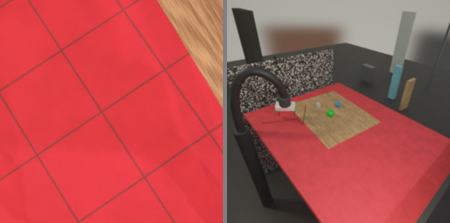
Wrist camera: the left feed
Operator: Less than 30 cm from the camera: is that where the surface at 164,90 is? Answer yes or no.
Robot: Yes.
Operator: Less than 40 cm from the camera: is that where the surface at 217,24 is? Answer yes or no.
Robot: Yes.
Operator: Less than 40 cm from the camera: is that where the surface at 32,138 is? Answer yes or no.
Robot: Yes.
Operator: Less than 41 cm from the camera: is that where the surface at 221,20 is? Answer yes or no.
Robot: Yes.
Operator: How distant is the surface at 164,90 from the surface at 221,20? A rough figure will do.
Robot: 5 cm.
